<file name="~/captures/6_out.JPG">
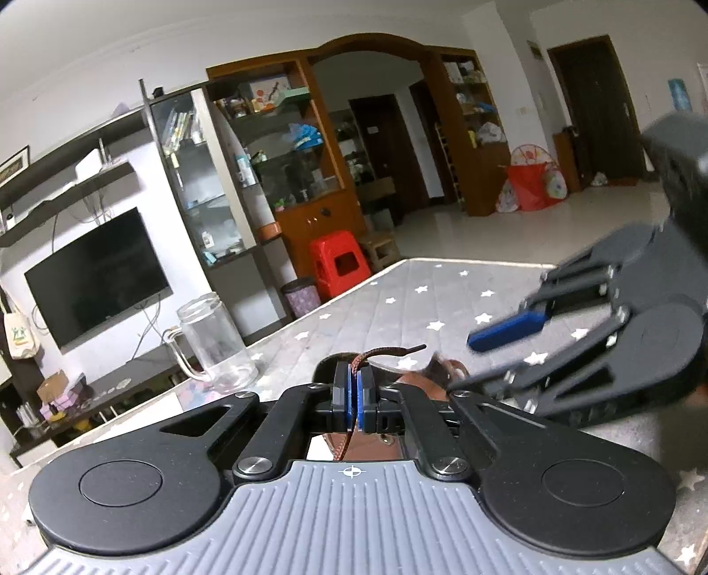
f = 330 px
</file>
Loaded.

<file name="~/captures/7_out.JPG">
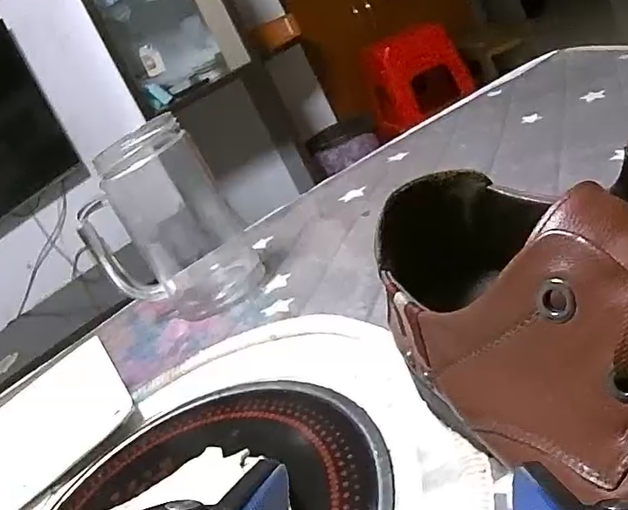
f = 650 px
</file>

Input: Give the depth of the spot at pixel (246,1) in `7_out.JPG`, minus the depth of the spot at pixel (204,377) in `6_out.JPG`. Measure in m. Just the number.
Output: 1.75
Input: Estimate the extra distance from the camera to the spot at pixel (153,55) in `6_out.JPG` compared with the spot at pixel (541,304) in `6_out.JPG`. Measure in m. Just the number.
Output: 1.52
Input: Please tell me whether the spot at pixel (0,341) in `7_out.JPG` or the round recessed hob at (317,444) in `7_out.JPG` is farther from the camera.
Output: spot at pixel (0,341) in `7_out.JPG`
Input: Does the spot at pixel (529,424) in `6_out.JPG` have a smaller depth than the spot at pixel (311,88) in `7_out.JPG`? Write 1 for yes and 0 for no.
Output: 1
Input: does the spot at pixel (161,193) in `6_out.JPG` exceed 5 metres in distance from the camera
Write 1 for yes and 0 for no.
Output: 0
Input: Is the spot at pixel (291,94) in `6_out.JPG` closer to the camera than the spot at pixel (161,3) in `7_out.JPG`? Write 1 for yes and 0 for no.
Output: 0
